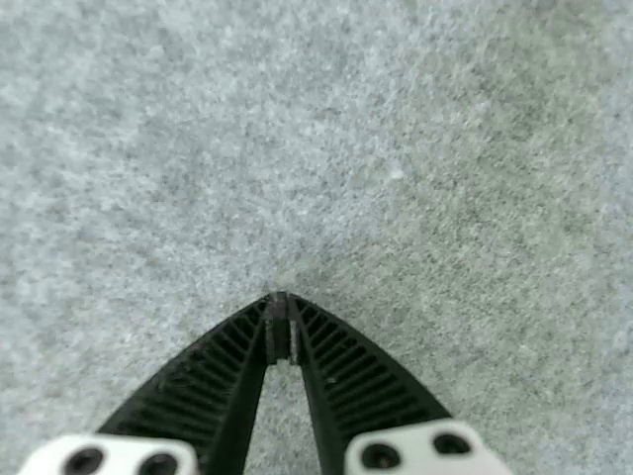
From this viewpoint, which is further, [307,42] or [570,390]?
[570,390]

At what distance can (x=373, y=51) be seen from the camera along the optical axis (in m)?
0.115

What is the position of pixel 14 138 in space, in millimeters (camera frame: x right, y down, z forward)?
(-69, -22, 107)

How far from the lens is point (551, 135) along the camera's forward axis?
0.127 meters

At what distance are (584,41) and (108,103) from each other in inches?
4.98

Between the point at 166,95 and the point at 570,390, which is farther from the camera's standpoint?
the point at 570,390

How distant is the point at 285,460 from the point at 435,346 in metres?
0.056

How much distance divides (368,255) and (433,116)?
0.042 metres

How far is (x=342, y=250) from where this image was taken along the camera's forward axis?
0.407 feet

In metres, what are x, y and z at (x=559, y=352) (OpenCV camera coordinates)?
(0.080, 0.038, 0.142)

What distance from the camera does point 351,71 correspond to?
115 mm

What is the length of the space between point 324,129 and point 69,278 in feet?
0.248

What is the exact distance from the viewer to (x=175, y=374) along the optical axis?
93 mm

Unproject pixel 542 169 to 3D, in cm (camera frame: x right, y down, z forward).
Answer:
(6.8, -1.8, 12.9)

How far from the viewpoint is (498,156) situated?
0.414ft

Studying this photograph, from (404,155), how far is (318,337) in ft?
0.176

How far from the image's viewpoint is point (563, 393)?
145mm

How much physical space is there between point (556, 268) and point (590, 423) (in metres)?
0.058

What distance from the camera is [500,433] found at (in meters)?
0.144

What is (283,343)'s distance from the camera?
0.380 ft
